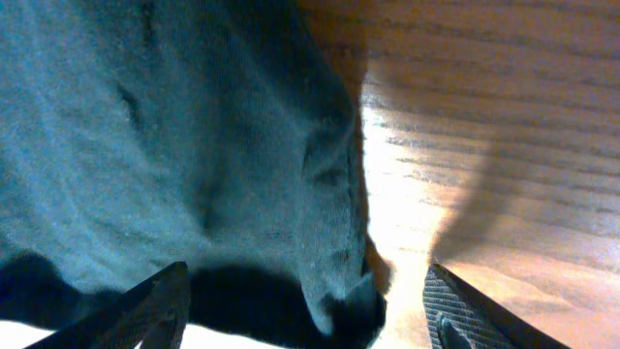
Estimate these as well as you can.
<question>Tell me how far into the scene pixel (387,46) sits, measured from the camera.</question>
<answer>2.6 inches</answer>
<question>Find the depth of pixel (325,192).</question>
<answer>3.0 inches</answer>
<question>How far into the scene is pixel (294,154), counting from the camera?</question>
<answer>3.1 inches</answer>
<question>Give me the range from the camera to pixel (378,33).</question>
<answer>2.5 inches</answer>
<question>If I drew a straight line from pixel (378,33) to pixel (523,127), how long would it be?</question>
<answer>1.6 inches</answer>
